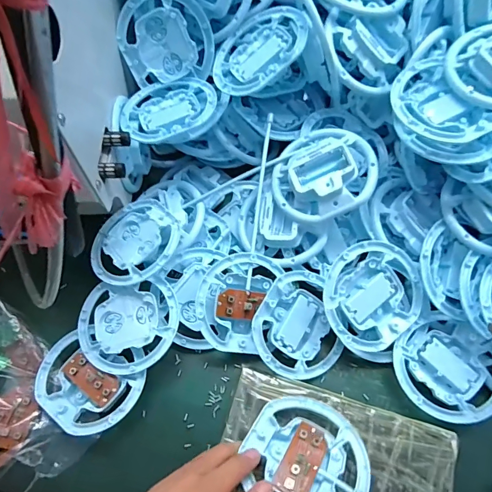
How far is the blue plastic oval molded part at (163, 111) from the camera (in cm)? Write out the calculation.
Opposite edges: (119, 124), (218, 103)
Real size ~ 11.0 cm
Size in pixels = sqrt((218 - 119)**2 + (124 - 103)**2) = 101 px
Focal length ~ 380 px
Depth = focal length * real size / size in pixels = 380 * 11.0 / 101 = 41.4 cm
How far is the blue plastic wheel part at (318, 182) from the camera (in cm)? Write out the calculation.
Opposite edges: (271, 177), (378, 176)
Real size ~ 10.9 cm
Size in pixels = sqrt((378 - 271)**2 + (177 - 176)**2) = 107 px
Depth = focal length * real size / size in pixels = 380 * 10.9 / 107 = 38.7 cm
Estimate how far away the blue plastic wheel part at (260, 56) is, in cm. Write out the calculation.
Opposite edges: (219, 89), (303, 12)
Real size ~ 12.0 cm
Size in pixels = sqrt((303 - 219)**2 + (89 - 12)**2) = 114 px
Depth = focal length * real size / size in pixels = 380 * 12.0 / 114 = 40.0 cm
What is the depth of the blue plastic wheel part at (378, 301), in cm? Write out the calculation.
Opposite edges: (372, 240), (372, 361)
Real size ~ 12.0 cm
Size in pixels = 361 - 240 = 121 px
Depth = focal length * real size / size in pixels = 380 * 12.0 / 121 = 37.7 cm
